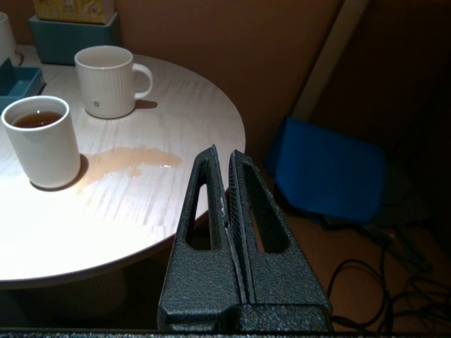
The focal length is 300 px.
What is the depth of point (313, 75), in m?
0.79
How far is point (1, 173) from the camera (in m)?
0.41
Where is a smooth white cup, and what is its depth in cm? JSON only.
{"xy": [41, 141], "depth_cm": 33.5}
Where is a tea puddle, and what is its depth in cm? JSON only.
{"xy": [127, 160], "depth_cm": 44.9}
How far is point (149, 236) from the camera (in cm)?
35.2
